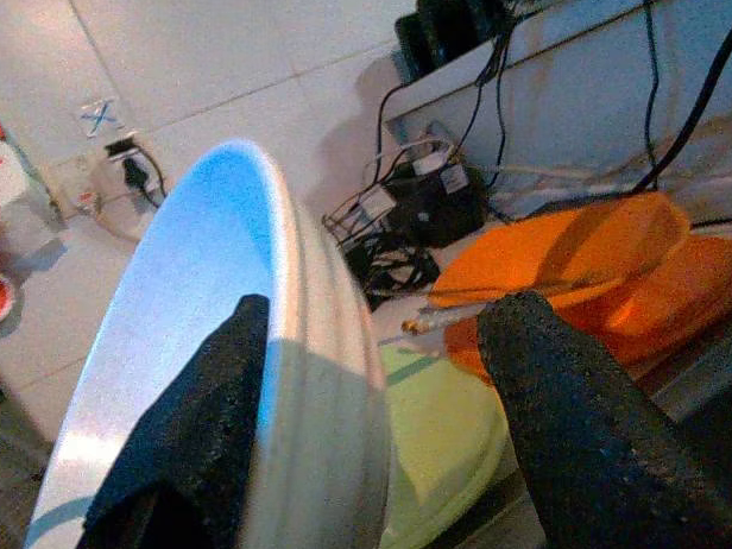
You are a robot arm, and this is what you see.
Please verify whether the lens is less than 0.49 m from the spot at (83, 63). no
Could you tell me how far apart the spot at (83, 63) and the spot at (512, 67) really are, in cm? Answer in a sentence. The spot at (83, 63) and the spot at (512, 67) are 60.1 cm apart.
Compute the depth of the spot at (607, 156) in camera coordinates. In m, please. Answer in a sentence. Relative to the camera, the spot at (607, 156) sits at a depth of 0.498 m.
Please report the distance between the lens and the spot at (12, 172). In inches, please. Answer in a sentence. The camera is separated from the spot at (12, 172) by 24.2 in.
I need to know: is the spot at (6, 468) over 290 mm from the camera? yes
